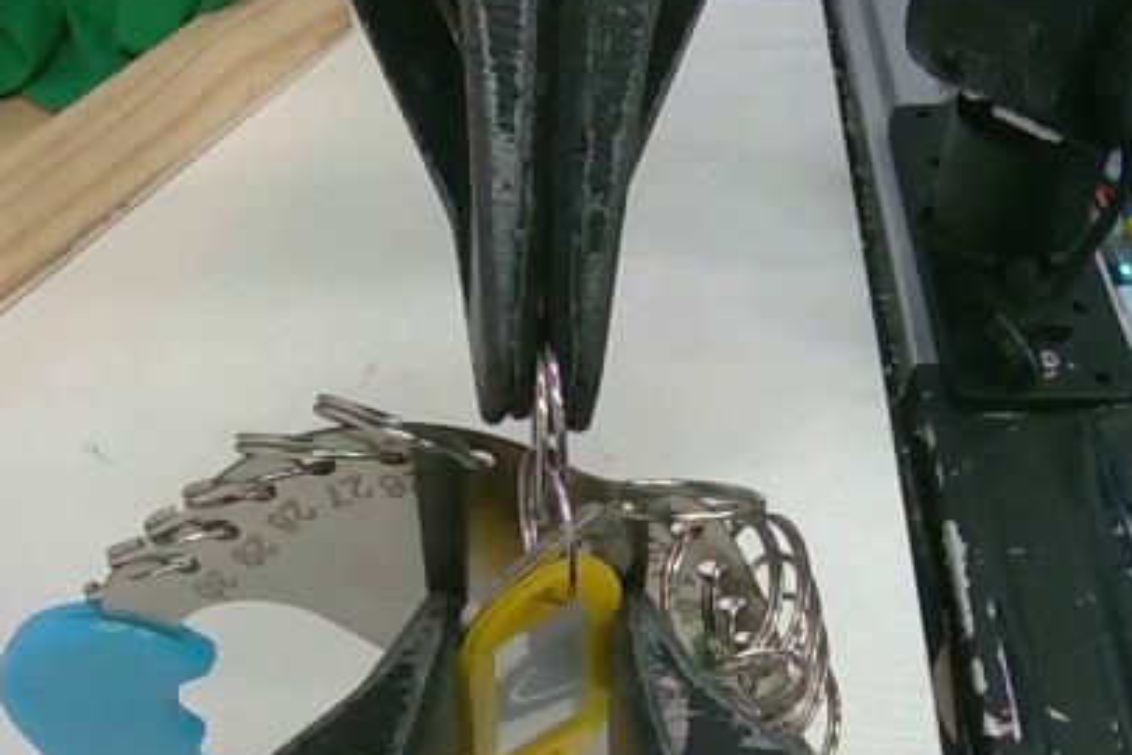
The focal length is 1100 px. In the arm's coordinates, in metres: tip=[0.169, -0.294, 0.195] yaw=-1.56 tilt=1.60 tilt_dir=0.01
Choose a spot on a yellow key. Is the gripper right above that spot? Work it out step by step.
Yellow key: pixel (532, 644)
Spot straight below the gripper: (536, 614)
Offset right in the picture ≈ 0.000 m
Offset up in the picture ≈ -0.012 m
Picture right, in the arm's axes = (cos(yaw), sin(yaw)) = (cos(-1.56), sin(-1.56)) = (0.011, -1.000)
Picture up, in the arm's axes = (-sin(yaw), cos(yaw)) = (1.000, 0.011)
Move = offset right * picture right + offset up * picture up = 0.000 * (0.011, -1.000) + (-0.012) * (1.000, 0.011) = (-0.012, 0.000) m
Goal = tip + move = (0.169, -0.294) + (-0.012, 0.000) = (0.157, -0.294) m
Length of the move = sqrt((-0.012)^2 + 0.000^2) = 0.012 m
Lined up (within 0.02 m)? 0.012 < 0.02, so yes
